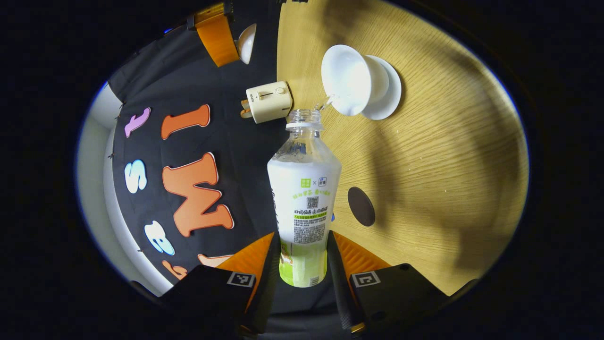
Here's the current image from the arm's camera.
Between the point at column 186, row 192 and the point at column 414, row 254, which is at greater depth?
The point at column 186, row 192.
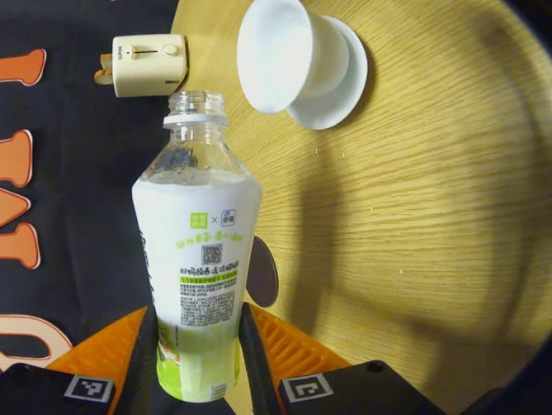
Between the point at column 2, row 319 and the point at column 201, row 209, which is at greater depth?
The point at column 2, row 319.
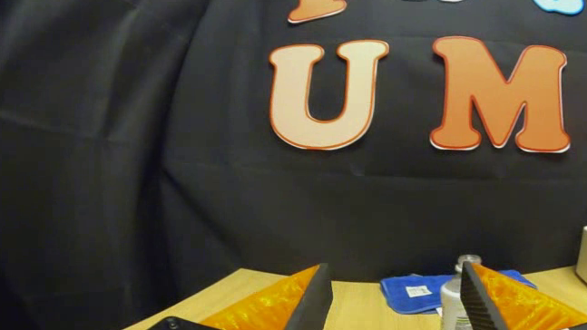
Between the point at column 501, row 40 and the point at column 220, row 66, which is at greater depth?
The point at column 220, row 66.
